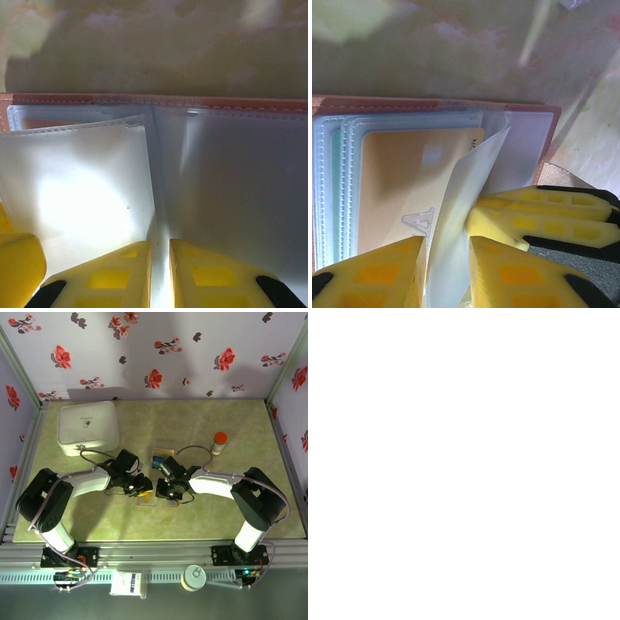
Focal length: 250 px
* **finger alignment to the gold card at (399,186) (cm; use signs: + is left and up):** +2, +2
